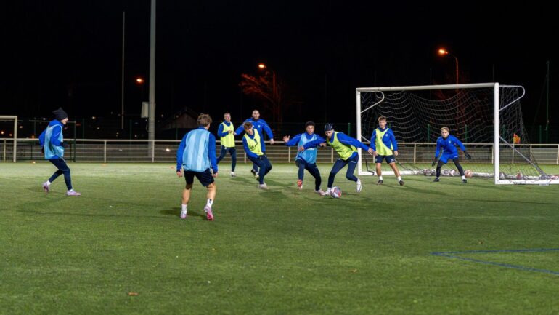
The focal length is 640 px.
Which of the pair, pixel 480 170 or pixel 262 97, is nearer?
pixel 480 170

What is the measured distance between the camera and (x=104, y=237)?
330 inches

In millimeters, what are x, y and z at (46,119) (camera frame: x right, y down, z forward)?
(-13697, -2222, 37562)

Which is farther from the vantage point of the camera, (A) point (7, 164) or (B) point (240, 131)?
(A) point (7, 164)

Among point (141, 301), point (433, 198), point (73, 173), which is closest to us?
point (141, 301)

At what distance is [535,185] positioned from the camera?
18.9 m

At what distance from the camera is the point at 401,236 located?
8664 millimetres

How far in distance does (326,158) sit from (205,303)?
32461 millimetres

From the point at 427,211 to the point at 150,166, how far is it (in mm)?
20643

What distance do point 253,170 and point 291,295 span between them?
598 inches

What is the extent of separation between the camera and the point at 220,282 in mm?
5734

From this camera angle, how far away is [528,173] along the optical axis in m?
25.4

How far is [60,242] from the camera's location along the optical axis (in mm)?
7938

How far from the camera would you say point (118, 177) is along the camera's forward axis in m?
20.7

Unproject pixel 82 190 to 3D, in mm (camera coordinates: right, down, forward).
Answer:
(-4836, 819, 15656)

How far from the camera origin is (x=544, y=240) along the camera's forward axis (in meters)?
8.38

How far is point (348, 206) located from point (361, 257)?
218 inches

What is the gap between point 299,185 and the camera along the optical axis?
16062 mm

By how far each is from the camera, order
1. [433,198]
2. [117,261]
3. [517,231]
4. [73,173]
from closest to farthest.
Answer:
[117,261]
[517,231]
[433,198]
[73,173]

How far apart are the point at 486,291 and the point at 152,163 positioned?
30.2m

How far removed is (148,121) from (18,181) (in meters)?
17.7

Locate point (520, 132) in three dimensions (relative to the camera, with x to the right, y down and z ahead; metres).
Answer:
(8.83, -0.90, 23.34)

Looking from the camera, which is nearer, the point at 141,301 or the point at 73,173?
the point at 141,301
